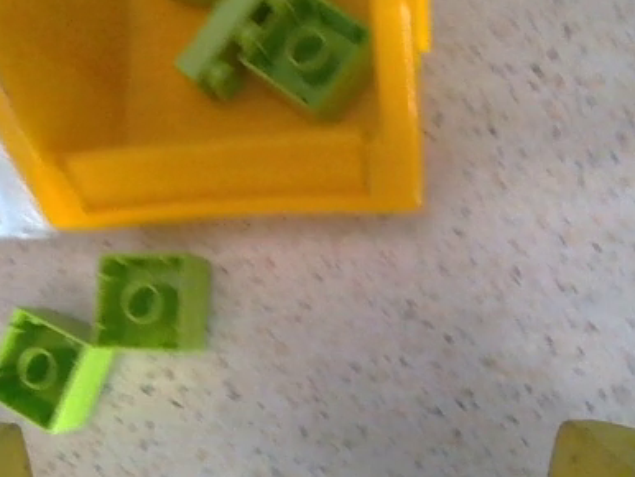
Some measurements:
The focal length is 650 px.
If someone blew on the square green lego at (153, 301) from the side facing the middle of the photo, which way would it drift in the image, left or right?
Left
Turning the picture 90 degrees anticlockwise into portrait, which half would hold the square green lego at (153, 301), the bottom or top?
Bottom
